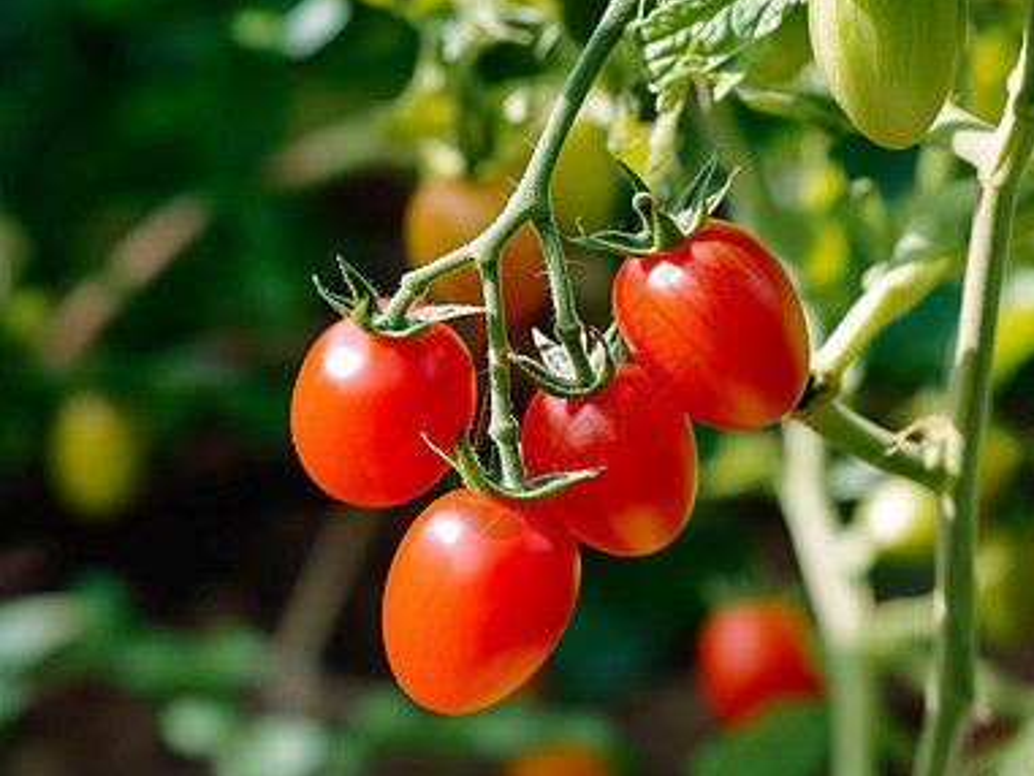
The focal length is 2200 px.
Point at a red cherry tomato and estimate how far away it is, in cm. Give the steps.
Pixel: (476, 600)
Opposite edges: (422, 704), (530, 506)
Apparent span = sqrt((530 - 422)^2 + (704 - 506)^2) = 226 px
Real span: about 3.4 cm
Depth = focal length * real span / apparent span = 2200 * 3.4 / 226 = 33.1 cm
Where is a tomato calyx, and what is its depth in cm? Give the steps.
Pixel: (498, 481)
Opposite edges: (424, 440), (598, 473)
Apparent span = sqrt((598 - 424)^2 + (473 - 440)^2) = 177 px
Real span: about 2.6 cm
Depth = focal length * real span / apparent span = 2200 * 2.6 / 177 = 32.3 cm
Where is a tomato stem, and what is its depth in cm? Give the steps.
Pixel: (565, 302)
Opposite edges: (544, 218), (584, 383)
Apparent span = sqrt((584 - 544)^2 + (383 - 218)^2) = 170 px
Real span: about 2.5 cm
Depth = focal length * real span / apparent span = 2200 * 2.5 / 170 = 32.4 cm
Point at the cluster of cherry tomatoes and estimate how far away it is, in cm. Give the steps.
Pixel: (622, 430)
Opposite edges: (384, 598), (791, 288)
Apparent span = sqrt((791 - 384)^2 + (598 - 288)^2) = 512 px
Real span: about 7.8 cm
Depth = focal length * real span / apparent span = 2200 * 7.8 / 512 = 33.5 cm
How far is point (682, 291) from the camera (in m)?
0.33
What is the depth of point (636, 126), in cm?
41.7
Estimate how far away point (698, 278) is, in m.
0.33
